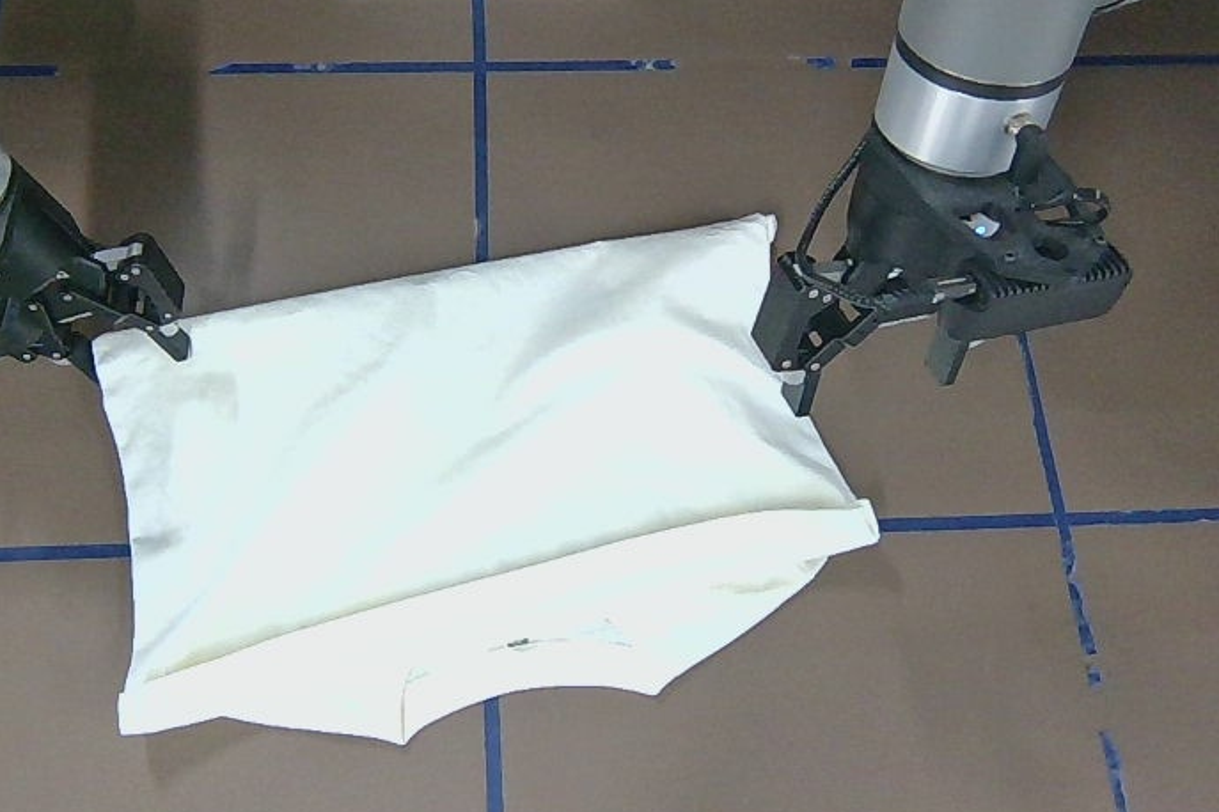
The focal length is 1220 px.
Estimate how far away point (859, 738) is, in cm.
78.8
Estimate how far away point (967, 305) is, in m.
0.51
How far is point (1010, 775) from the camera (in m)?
0.78
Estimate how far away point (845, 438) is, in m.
0.88
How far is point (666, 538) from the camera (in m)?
0.81
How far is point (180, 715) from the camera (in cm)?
74.8
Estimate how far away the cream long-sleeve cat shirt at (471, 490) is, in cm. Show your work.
Actual size: about 47.9 cm
Opposite edges: (124, 551), (818, 430)
Apparent size = sqrt((818 - 124)^2 + (551 - 430)^2) = 704 px
Distance from the camera = focal length * actual size / apparent size = 1220 * 47.9 / 704 = 83.0 cm
